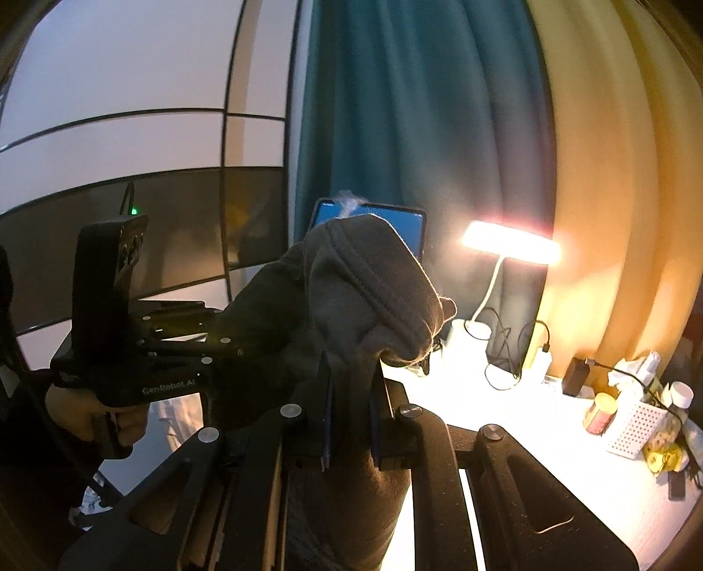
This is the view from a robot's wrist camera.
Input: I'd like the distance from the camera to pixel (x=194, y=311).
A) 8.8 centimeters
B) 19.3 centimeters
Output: B) 19.3 centimeters
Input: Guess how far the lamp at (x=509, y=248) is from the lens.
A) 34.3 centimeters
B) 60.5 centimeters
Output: A) 34.3 centimeters
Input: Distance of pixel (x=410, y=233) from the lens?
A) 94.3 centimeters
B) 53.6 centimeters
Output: B) 53.6 centimeters
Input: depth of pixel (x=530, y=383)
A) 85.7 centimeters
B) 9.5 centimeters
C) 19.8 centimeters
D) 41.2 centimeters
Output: D) 41.2 centimeters
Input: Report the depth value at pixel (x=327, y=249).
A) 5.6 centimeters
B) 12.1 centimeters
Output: B) 12.1 centimeters
